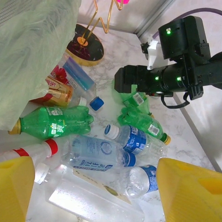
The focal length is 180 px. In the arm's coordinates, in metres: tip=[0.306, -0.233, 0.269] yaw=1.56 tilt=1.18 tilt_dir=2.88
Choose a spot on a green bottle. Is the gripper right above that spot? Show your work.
Green bottle: pixel (55, 122)
Going straight down, the gripper lands at: (13, 207)
Offset right in the picture ≈ 0.030 m
Offset up in the picture ≈ 0.133 m
Picture right, in the arm's axes = (cos(yaw), sin(yaw)) = (cos(1.56), sin(1.56)) = (0.011, 1.000)
Picture up, in the arm's axes = (-sin(yaw), cos(yaw)) = (-1.000, 0.011)
Move = offset right * picture right + offset up * picture up = 0.030 * (0.011, 1.000) + 0.133 * (-1.000, 0.011) = (-0.133, 0.031) m
Target = tip + move = (0.306, -0.233) + (-0.133, 0.031) = (0.173, -0.202) m
Distance to move = sqrt((-0.133)^2 + 0.031^2) = 0.137 m
Lined up (within 0.02 m)? 0.137 >= 0.02, so no
